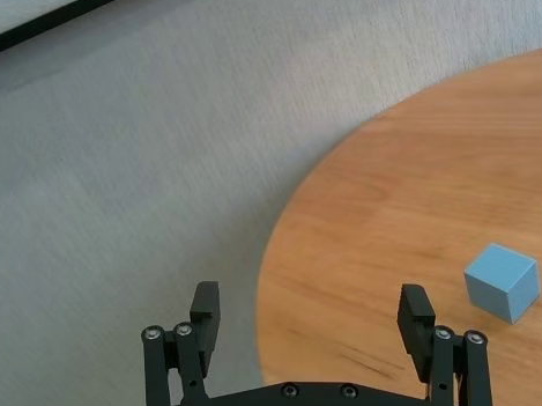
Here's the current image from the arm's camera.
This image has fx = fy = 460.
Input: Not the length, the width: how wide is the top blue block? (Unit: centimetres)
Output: 2.7 cm
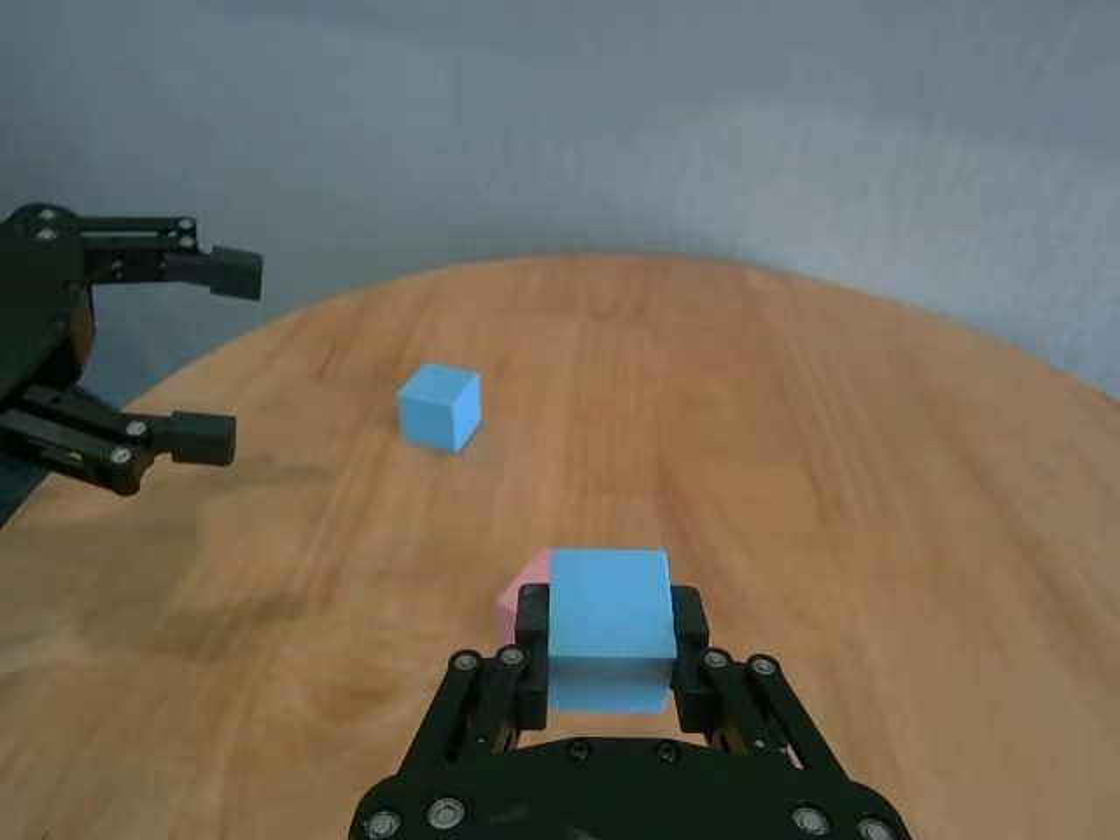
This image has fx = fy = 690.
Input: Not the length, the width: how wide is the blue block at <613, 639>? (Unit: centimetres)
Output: 2.7 cm
